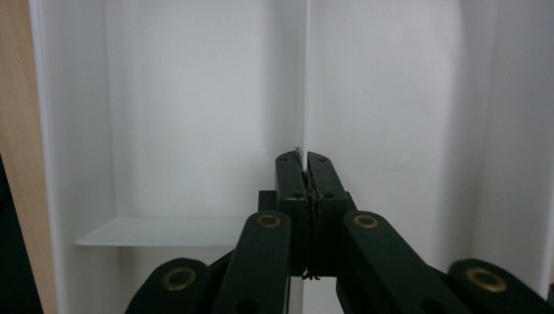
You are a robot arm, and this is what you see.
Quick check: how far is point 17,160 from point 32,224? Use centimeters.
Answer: Approx. 6.5 cm.
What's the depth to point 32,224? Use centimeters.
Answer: Approx. 27.6 cm.
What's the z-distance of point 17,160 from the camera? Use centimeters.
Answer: Approx. 28.0 cm.
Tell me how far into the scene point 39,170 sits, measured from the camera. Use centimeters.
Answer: Approx. 28.2 cm.
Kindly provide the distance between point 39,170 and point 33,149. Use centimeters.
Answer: Approx. 2.3 cm.
